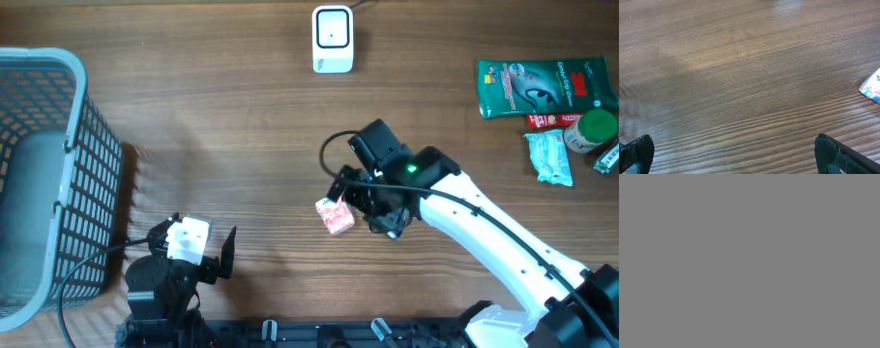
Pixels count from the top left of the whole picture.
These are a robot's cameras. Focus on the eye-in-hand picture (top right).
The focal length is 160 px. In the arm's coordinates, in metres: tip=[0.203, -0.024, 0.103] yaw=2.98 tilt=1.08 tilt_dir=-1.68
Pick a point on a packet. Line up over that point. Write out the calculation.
Packet: pixel (877, 87)
Where the gripper would land: (744, 170)
Gap right in the image ≈ 0.185 m
Gap up in the image ≈ 0.097 m
Image right, in the arm's axes = (cos(yaw), sin(yaw)) = (cos(2.98), sin(2.98)) = (-0.987, 0.161)
Image up, in the arm's axes = (-sin(yaw), cos(yaw)) = (-0.161, -0.987)
Move = gap right * image right + gap up * image up = 0.185 * (-0.987, 0.161) + 0.097 * (-0.161, -0.987) = (-0.198, -0.066) m
New position = tip + move = (0.203, -0.024) + (-0.198, -0.066) = (0.005, -0.090) m
Distance to move = sqrt((-0.198)^2 + (-0.066)^2) = 0.209 m
Lined up already (within 0.02 m)? 0.209 >= 0.02, so no
